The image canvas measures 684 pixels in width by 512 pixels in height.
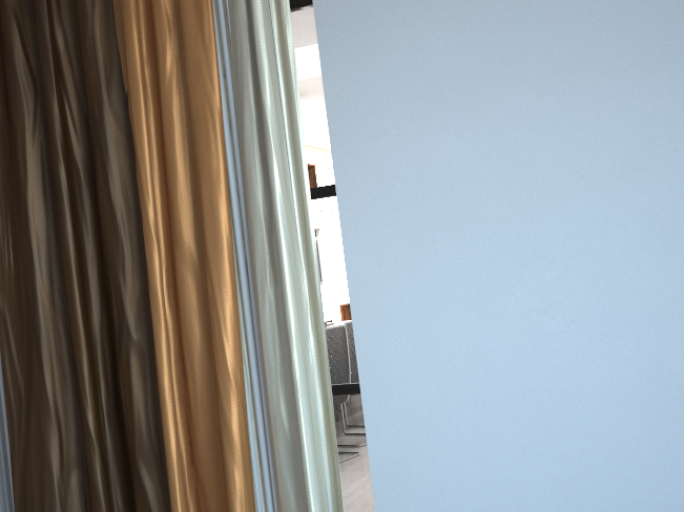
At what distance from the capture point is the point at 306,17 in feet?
7.92

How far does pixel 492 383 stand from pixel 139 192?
0.96 metres

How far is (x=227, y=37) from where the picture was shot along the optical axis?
2.20 m

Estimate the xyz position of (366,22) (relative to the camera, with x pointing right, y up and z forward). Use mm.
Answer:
(55, 532, 2123)

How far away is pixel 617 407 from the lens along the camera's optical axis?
1.94 meters

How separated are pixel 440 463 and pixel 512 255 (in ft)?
1.62

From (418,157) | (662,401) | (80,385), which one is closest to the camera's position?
(662,401)

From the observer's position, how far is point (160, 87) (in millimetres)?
2212

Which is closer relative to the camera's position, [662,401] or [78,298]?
[662,401]

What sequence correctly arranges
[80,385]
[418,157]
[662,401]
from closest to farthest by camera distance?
[662,401]
[418,157]
[80,385]

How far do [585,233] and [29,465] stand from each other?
1412 millimetres

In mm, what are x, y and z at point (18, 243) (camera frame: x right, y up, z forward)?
(-795, 30, 2283)

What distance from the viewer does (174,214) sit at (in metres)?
2.20

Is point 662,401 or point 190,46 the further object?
point 190,46

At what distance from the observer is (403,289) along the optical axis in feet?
6.91

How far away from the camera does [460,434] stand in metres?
2.07

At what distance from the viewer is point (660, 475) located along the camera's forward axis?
1.92m

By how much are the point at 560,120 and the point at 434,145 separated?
0.28 metres

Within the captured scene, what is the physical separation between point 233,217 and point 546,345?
0.77 meters

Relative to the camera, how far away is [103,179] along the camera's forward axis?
225cm

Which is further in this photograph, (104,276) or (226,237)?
(104,276)

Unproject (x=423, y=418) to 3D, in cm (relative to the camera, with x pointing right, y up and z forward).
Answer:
(18, -37, 210)

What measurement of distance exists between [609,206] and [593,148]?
0.41ft
